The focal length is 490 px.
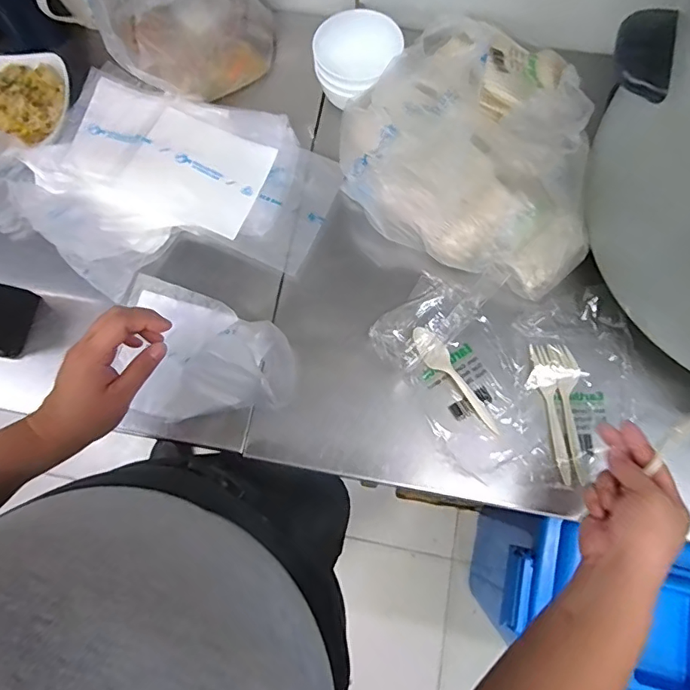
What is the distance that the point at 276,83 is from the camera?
65.6cm

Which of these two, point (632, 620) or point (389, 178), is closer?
point (632, 620)

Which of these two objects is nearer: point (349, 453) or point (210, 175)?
point (349, 453)

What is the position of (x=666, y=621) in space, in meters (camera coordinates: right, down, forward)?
(0.463, 0.397, 0.740)

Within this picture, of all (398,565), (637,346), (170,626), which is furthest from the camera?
(398,565)

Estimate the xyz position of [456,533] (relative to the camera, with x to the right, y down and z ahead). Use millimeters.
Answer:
(292, 491, 1323)

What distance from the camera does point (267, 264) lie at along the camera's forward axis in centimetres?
58.3

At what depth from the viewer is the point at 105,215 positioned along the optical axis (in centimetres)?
56.3

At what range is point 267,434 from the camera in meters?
0.536

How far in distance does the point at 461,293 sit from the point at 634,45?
26.7 centimetres

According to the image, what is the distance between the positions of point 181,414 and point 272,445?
10.1 cm

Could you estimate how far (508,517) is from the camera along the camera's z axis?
128.2 centimetres

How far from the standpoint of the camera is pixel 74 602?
0.713ft

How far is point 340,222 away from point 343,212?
1.5cm

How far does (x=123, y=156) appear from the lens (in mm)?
573

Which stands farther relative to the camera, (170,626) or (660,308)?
(660,308)

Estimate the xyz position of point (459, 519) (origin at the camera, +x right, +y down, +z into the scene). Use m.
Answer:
(0.300, 0.456, 1.329)

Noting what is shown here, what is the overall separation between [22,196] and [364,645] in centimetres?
128.1

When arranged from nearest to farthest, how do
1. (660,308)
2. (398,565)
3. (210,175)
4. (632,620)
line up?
(632,620)
(660,308)
(210,175)
(398,565)

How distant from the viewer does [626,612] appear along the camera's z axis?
0.370m

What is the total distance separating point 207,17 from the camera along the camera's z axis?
563 millimetres

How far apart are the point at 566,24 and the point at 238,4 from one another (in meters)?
0.517

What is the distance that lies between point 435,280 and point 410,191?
0.105 meters
